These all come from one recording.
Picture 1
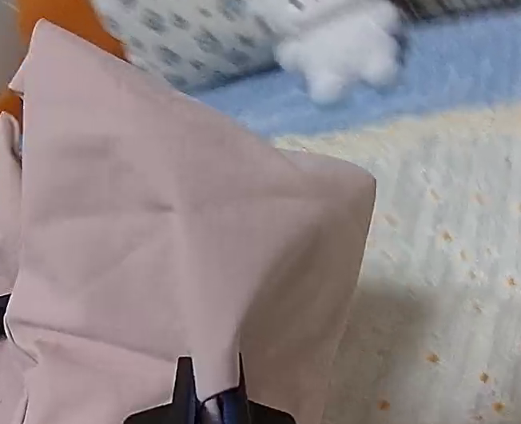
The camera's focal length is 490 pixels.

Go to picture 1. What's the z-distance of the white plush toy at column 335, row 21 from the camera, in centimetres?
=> 46.4 centimeters
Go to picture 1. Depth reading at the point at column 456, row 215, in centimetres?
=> 31.0 centimeters
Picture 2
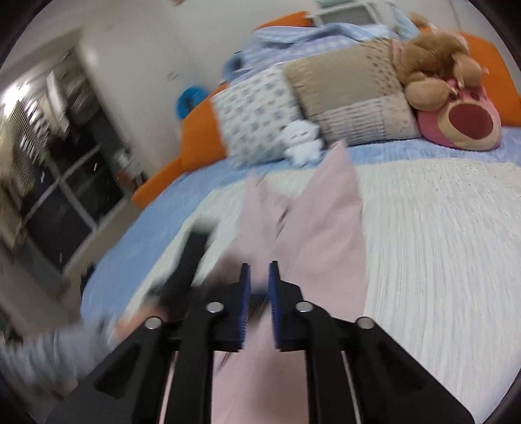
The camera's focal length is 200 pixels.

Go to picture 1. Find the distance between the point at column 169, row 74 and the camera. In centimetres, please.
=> 69.2 centimeters
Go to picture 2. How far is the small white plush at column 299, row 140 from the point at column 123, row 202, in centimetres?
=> 284.7 centimeters
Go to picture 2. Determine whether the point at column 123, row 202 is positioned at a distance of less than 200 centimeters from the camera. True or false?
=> false
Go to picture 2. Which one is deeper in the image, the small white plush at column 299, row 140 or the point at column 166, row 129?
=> the point at column 166, row 129
